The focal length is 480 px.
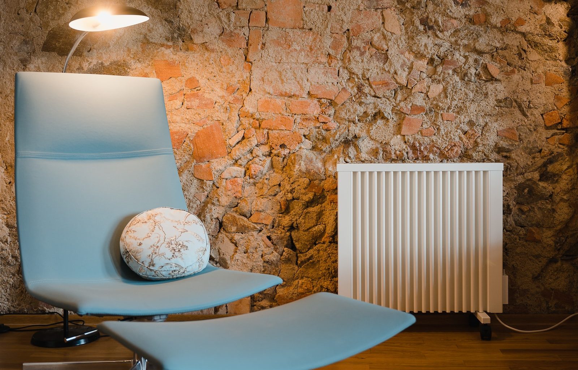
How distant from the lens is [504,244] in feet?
6.51

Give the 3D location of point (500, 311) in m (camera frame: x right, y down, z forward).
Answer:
(0.81, 0.48, 1.85)

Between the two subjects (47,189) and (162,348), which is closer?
(162,348)

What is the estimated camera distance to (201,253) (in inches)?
55.2

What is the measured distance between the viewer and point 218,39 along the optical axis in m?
2.01

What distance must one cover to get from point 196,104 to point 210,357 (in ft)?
4.87

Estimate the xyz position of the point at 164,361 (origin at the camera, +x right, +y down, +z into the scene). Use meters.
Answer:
(-0.17, 0.24, 0.65)

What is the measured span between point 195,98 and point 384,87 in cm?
79

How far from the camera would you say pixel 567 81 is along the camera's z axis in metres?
1.95

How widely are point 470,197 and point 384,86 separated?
56 cm

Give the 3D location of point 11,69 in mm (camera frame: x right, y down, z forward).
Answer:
(-1156, -482, 2016)

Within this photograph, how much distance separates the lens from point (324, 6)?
1992 millimetres

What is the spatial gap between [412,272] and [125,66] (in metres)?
1.43

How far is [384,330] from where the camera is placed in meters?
0.79

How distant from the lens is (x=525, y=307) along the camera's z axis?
1.99 metres

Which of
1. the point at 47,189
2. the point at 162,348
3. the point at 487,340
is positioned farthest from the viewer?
the point at 487,340

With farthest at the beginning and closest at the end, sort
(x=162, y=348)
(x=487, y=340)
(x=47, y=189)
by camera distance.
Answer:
(x=487, y=340), (x=47, y=189), (x=162, y=348)

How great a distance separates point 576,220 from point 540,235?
6.1 inches

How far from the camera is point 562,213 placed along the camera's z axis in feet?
6.45

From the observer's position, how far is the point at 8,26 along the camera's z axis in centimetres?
201

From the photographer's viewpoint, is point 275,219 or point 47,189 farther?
point 275,219

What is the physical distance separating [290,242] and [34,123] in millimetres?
1061
